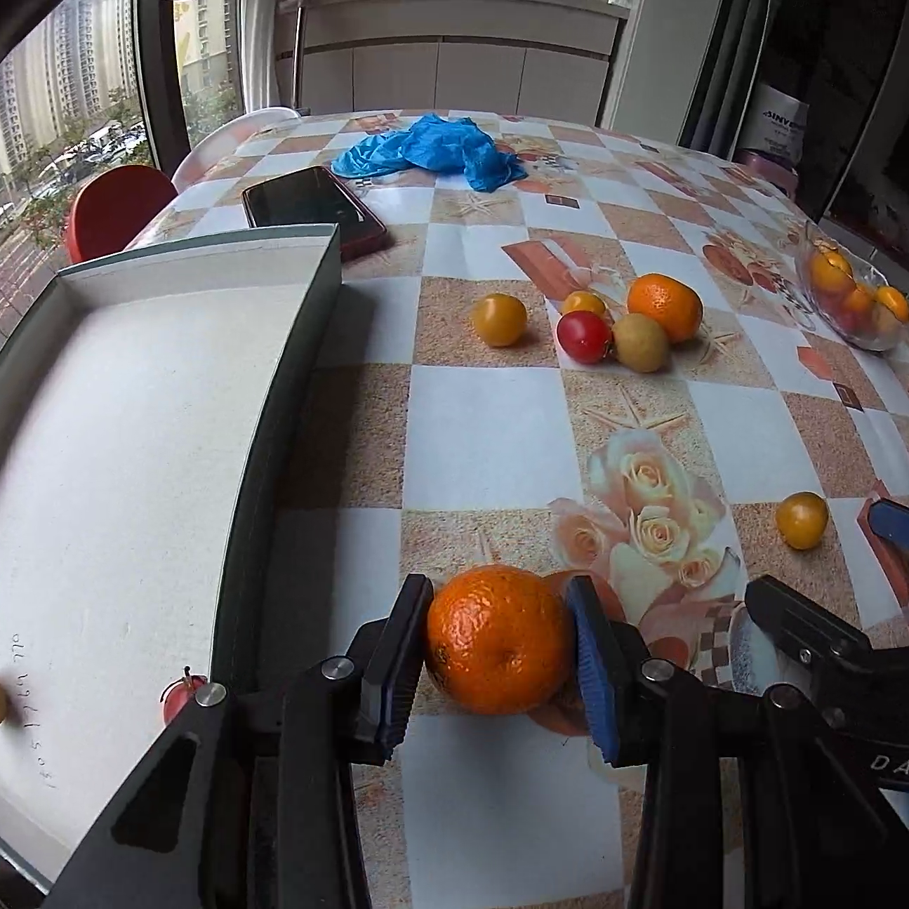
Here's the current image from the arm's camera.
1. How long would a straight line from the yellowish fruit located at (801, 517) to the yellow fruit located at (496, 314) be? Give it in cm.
14.9 cm
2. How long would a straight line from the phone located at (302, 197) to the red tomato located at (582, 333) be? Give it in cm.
23.3 cm
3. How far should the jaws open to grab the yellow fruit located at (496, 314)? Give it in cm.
2.3 cm
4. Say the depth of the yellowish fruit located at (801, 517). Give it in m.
0.139 m
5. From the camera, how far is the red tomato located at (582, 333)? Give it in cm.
17.2 cm
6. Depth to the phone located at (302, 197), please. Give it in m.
0.238 m
